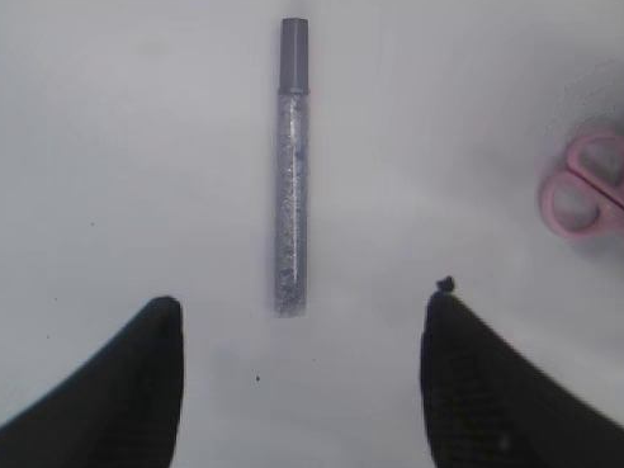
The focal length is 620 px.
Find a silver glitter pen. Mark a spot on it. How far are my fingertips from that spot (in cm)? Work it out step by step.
Where the fingertips would meet: pixel (304, 360), depth ≈ 12.0 cm
Silver glitter pen: pixel (292, 165), depth ≈ 26.5 cm
Forward = object depth - fingertip depth = 26.5 - 12.0 = 14.5 cm
Right of the fingertips ≈ -0.2 cm
Down from the fingertips ≈ -4.0 cm
Straight-line distance = √(forward² + right² + down²) = √(14.5² + (-0.2)² + (-4.0)²) = 15.0 cm
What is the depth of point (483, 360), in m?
0.092
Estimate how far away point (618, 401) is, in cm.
29.5
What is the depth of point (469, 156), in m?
0.284
